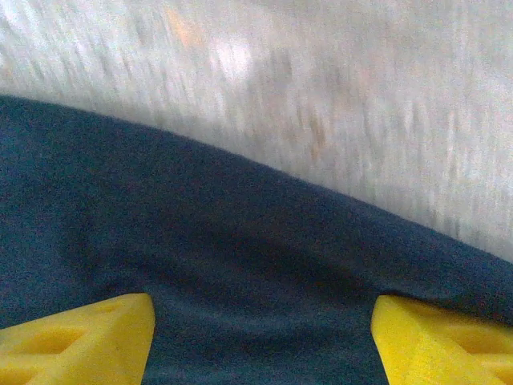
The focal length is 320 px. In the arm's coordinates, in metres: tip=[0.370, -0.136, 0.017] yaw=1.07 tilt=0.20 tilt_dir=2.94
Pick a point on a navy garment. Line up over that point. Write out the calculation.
Navy garment: pixel (264, 268)
Going straight down, the gripper lands at: (265, 309)
Gap right in the image ≈ 0.000 m
Gap up in the image ≈ 0.013 m
Image right, in the arm's axes = (cos(yaw), sin(yaw)) = (cos(1.07), sin(1.07)) = (0.480, 0.877)
Image up, in the arm's axes = (-sin(yaw), cos(yaw)) = (-0.877, 0.480)
Move = gap right × image right + gap up × image up = 0.000 × (0.480, 0.877) + 0.013 × (-0.877, 0.480) = (-0.011, 0.006) m
Goal = tip + move = (0.370, -0.136) + (-0.011, 0.006) = (0.359, -0.130) m
Length of the move = √((-0.011)² + 0.006²) = 0.013 m
Already lined up (within 0.02 m)? 0.013 < 0.02, so yes
